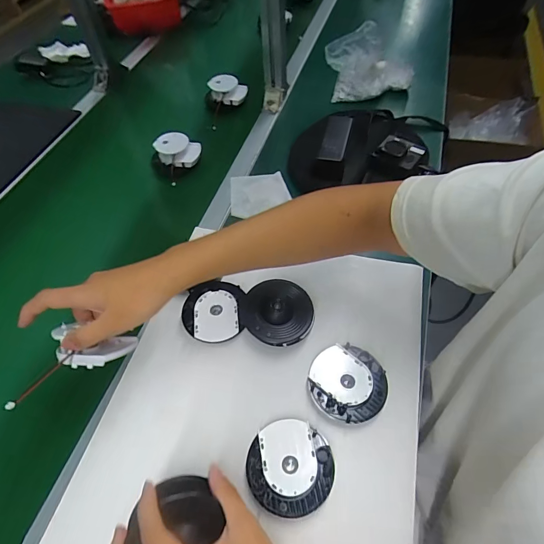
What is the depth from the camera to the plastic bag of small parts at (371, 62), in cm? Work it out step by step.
Edge pixels: (328, 65), (409, 65)
Physical size across the view: about 17.7 cm
Size in pixels = 409 - 328 = 81 px
Focal length: about 370 px
Depth = focal length * physical size / size in pixels = 370 * 17.7 / 81 = 80.9 cm
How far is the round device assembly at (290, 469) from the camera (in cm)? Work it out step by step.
Edge pixels: (290, 418), (290, 518)
Physical size across the view: about 11.5 cm
Size in pixels = 518 - 418 = 100 px
Depth = focal length * physical size / size in pixels = 370 * 11.5 / 100 = 42.5 cm
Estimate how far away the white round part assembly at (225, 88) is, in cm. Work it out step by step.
Edge pixels: (207, 88), (248, 88)
Physical size across the view: about 9.1 cm
Size in pixels = 248 - 207 = 41 px
Depth = focal length * physical size / size in pixels = 370 * 9.1 / 41 = 82.1 cm
